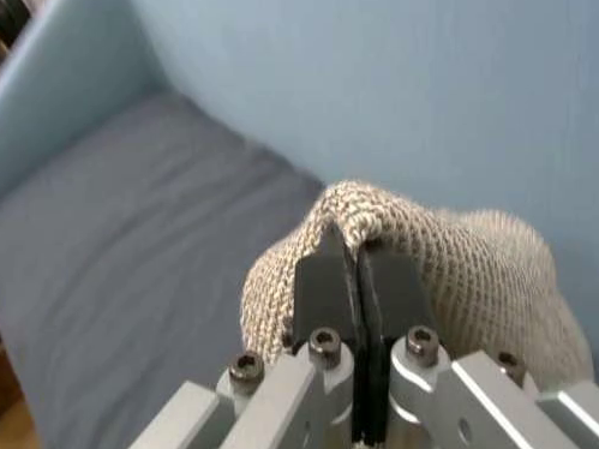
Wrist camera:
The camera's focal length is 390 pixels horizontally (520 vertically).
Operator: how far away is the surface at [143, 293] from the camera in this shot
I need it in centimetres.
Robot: about 67.9 cm
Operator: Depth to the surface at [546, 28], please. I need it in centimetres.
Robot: about 39.4 cm
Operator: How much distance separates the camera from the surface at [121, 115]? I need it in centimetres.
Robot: about 116.8 cm
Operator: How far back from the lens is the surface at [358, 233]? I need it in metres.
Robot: about 0.130 m
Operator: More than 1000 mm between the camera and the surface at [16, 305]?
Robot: nope
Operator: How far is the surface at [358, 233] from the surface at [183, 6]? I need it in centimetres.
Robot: about 94.8 cm
